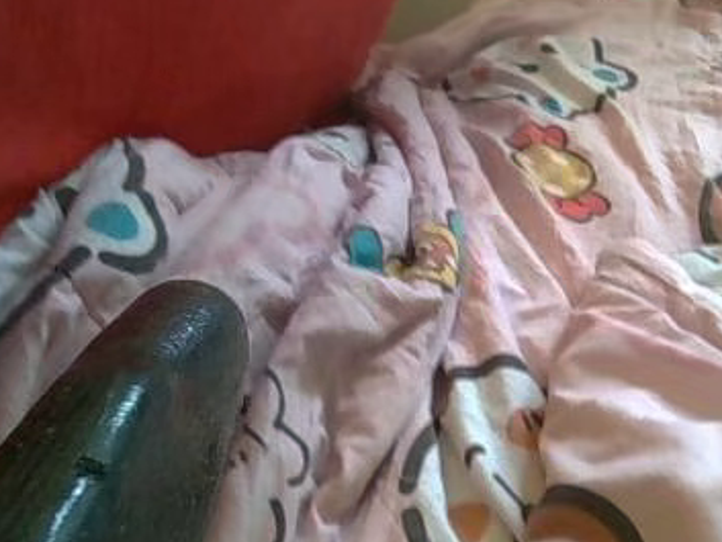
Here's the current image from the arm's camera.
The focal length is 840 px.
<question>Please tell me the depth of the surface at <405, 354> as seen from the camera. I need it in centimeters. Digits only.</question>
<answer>45.2</answer>
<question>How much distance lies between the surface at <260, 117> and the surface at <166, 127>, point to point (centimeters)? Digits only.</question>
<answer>12.5</answer>
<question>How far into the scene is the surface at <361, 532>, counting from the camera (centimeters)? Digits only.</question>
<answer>38.7</answer>
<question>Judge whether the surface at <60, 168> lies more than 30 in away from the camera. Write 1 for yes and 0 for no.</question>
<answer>0</answer>
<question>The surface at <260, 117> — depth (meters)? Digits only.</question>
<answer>0.655</answer>
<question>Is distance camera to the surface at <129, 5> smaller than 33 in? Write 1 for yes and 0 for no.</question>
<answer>1</answer>
